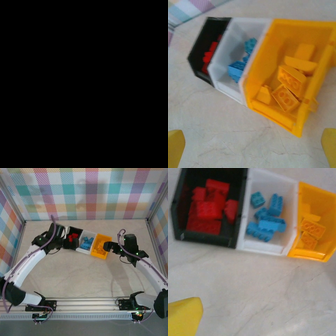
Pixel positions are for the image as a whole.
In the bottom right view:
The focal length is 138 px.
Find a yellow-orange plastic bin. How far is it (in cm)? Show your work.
Pixel: (308, 254)
Opposite edges: (312, 259), (323, 189)
Apparent size = √((323 − 312)² + (259 − 189)²) = 71 px
Actual size ≈ 18.1 cm
Depth = focal length × actual size ÷ apparent size = 138 × 18.1 ÷ 71 = 35.2 cm
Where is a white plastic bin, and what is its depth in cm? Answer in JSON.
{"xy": [261, 248], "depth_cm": 31.1}
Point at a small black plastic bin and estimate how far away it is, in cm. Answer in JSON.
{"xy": [209, 238], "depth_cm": 27.7}
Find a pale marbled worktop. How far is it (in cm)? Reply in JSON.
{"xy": [265, 283], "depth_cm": 33.9}
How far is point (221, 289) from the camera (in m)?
0.31
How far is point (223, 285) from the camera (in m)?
0.31
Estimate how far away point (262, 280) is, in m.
0.34
